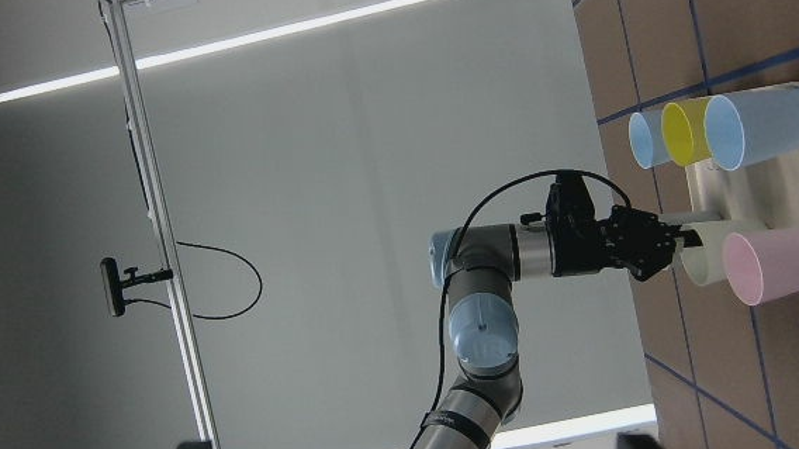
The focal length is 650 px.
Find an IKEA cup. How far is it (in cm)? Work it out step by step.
Location: (751, 125)
Endpoints: (754, 90), (766, 159)
Apparent size = sqrt((766 - 754)^2 + (159 - 90)^2) = 70 px
Actual size ≈ 6.8 cm
Depth = focal length * actual size / apparent size = 650 * 6.8 / 70 = 63.1 cm
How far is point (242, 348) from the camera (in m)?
2.36
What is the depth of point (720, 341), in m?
0.97
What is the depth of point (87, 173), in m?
2.38
